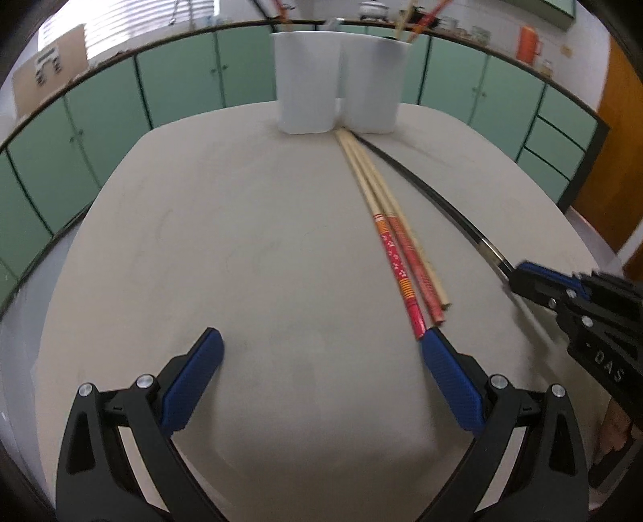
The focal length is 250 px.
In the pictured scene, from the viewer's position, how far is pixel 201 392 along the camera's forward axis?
0.08m

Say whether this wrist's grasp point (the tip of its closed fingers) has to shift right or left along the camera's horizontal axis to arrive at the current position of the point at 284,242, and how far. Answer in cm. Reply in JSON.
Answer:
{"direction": "left", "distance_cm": 2.3}

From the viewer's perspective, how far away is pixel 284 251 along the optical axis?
145mm

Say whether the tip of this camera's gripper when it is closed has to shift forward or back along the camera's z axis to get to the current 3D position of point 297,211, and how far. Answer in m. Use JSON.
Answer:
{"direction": "forward", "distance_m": 0.037}

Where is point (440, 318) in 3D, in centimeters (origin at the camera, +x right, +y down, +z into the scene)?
(6.0, 2.8, 11.4)

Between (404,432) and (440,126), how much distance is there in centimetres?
39.1

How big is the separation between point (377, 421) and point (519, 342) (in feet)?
0.32

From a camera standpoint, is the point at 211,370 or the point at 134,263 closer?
the point at 211,370

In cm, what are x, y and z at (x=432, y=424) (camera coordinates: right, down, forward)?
(4.9, 7.2, 8.6)

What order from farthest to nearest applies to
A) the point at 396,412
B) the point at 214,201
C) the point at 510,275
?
the point at 214,201
the point at 510,275
the point at 396,412

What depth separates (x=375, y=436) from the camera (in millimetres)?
84

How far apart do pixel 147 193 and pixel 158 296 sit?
0.417 ft

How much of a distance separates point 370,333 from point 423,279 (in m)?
0.04

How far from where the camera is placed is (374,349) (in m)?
0.11

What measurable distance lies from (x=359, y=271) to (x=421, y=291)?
36 mm

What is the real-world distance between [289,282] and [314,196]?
2.98 inches

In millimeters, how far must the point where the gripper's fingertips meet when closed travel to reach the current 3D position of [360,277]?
35

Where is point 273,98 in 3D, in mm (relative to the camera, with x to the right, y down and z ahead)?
(-369, -1234, 1522)

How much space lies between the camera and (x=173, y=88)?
0.93 meters

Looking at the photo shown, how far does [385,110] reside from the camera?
235 mm

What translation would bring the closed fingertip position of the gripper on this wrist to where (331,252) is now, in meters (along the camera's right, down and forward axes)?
(0.005, -0.041, 0.015)

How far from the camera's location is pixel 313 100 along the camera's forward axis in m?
0.22

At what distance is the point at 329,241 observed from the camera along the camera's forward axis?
15.1cm

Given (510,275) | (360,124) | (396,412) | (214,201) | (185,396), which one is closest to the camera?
(185,396)

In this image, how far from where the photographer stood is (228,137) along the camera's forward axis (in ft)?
0.82

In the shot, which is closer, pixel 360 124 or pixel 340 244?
pixel 340 244
